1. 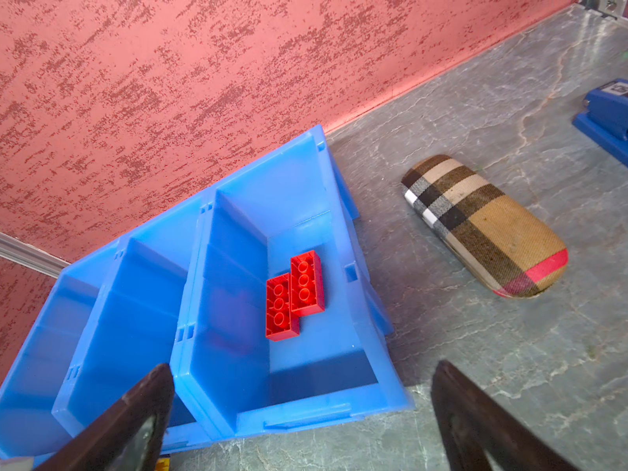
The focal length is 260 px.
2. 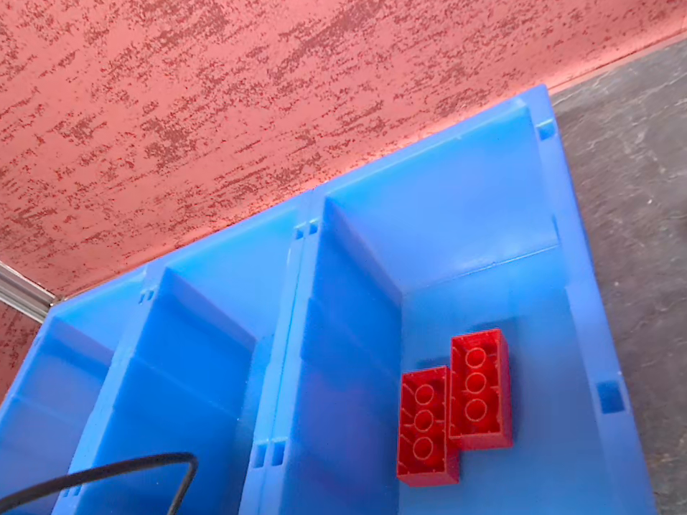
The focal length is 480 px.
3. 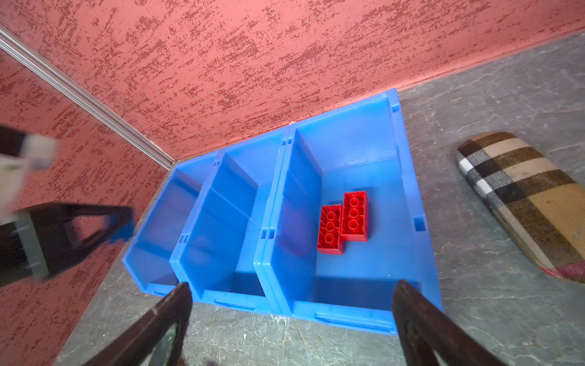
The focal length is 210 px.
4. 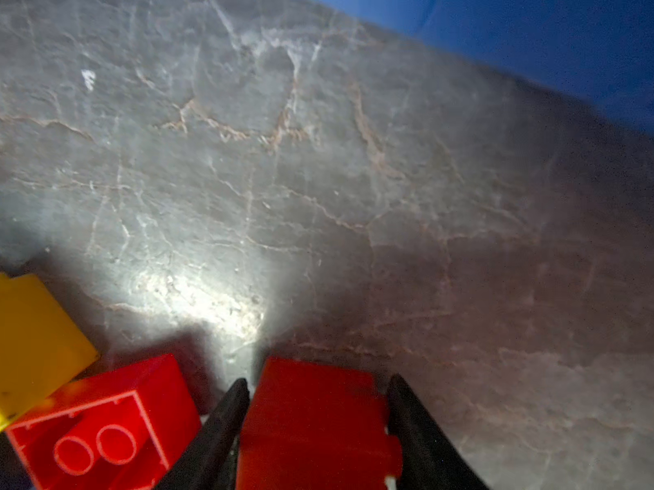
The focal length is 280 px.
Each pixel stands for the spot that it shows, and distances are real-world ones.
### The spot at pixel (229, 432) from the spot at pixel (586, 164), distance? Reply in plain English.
Straight-line distance, the spot at pixel (229, 432) to the spot at pixel (586, 164): 4.9in.

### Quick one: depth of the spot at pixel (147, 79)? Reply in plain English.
The spot at pixel (147, 79) has a depth from the camera of 3.3in.

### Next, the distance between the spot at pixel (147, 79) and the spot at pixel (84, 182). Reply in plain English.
The direct distance between the spot at pixel (147, 79) and the spot at pixel (84, 182) works out to 1.6in.

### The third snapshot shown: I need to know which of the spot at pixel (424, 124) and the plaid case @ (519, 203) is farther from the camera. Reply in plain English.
Between the spot at pixel (424, 124) and the plaid case @ (519, 203), the object deeper in the scene is the spot at pixel (424, 124).

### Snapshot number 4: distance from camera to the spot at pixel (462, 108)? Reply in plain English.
In camera coordinates, the spot at pixel (462, 108) has a depth of 3.3in.

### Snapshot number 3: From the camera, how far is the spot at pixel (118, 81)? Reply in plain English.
Looking through the camera, the spot at pixel (118, 81) is about 22.4in away.

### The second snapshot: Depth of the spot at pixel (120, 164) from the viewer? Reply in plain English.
Measured from the camera, the spot at pixel (120, 164) is 23.5in away.

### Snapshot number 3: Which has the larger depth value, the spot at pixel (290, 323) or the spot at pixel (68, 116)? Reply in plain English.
Looking at the spot at pixel (290, 323) and the spot at pixel (68, 116), the one further back is the spot at pixel (68, 116).

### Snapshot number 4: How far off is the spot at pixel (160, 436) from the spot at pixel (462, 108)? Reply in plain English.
The spot at pixel (462, 108) and the spot at pixel (160, 436) are 5.2in apart.

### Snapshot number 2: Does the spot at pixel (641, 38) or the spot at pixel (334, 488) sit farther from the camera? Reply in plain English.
Comparing how far the spot at pixel (641, 38) and the spot at pixel (334, 488) are from the camera, the farther is the spot at pixel (641, 38).

